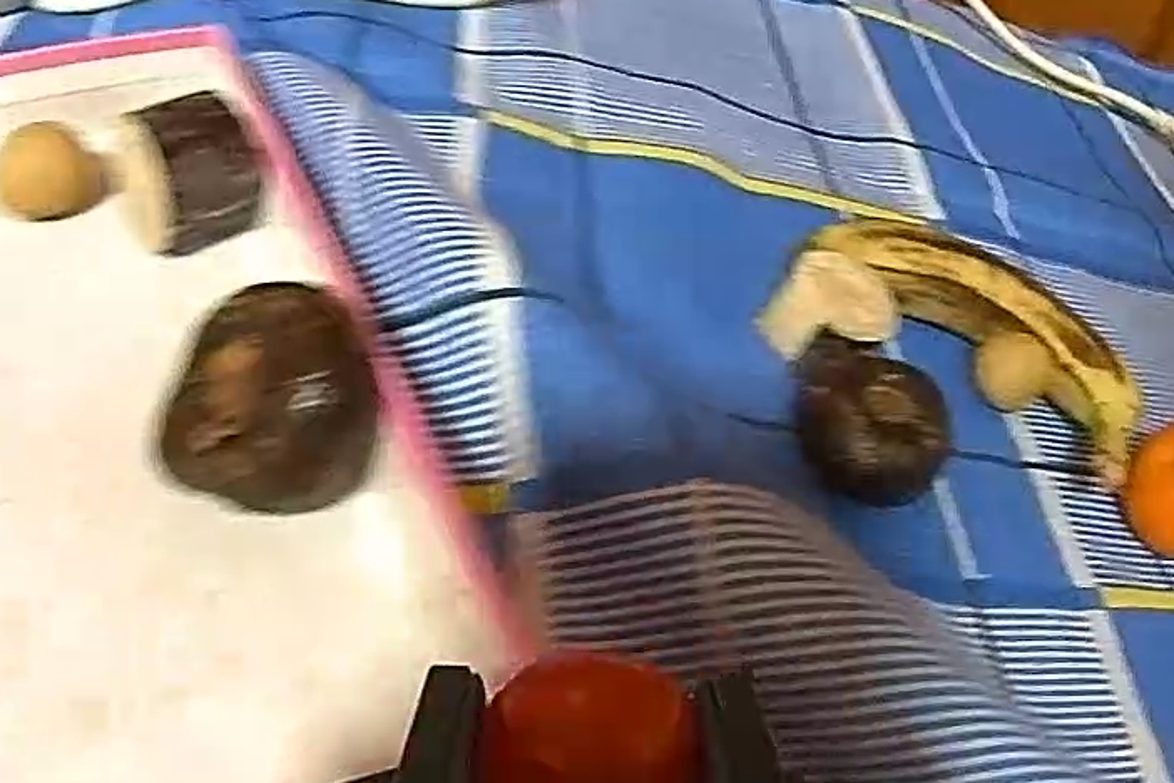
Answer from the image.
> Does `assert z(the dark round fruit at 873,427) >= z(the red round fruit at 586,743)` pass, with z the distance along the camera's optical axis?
yes
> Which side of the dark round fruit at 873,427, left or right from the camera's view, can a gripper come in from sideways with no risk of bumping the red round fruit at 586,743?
right
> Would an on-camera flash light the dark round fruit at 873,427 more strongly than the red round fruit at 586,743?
no
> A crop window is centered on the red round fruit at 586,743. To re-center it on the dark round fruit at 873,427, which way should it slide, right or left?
right
